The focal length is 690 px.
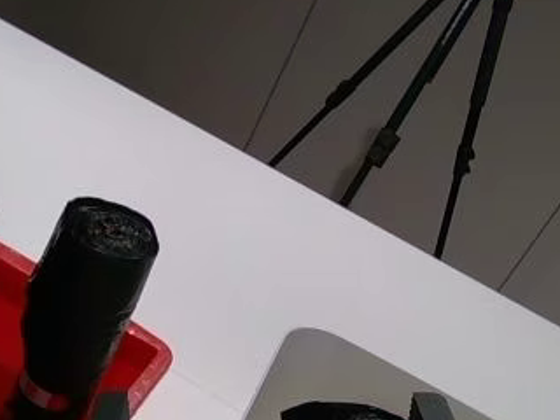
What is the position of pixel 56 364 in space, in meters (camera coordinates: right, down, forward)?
(-0.102, 0.071, 0.307)

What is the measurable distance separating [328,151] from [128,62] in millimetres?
958

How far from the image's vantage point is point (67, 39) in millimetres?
2910

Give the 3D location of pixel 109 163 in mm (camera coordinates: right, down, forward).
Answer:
(-197, -53, 785)

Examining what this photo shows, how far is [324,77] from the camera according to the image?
9.463ft

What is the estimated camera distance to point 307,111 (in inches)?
116.86

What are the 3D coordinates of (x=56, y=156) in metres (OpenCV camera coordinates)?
(-0.247, -0.059, 0.746)

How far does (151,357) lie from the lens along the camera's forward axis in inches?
15.75

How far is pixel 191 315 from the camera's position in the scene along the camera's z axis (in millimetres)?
611

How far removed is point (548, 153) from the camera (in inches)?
106.78

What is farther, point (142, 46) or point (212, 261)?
point (142, 46)

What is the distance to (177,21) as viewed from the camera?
9.341ft

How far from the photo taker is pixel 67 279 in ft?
0.944

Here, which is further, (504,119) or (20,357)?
(504,119)

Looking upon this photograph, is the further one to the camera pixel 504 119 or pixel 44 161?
pixel 504 119

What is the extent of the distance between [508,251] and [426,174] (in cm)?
46.1

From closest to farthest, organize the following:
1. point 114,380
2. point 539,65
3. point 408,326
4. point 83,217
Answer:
point 83,217, point 114,380, point 408,326, point 539,65

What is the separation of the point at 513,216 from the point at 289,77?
106.8 cm

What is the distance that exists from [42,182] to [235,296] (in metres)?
0.228

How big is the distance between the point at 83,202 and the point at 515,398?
2.021 ft

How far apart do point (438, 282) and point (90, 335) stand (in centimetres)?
69.7

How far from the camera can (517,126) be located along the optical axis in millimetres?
2724

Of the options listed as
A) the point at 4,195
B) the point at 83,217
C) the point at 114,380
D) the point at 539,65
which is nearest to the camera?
the point at 83,217
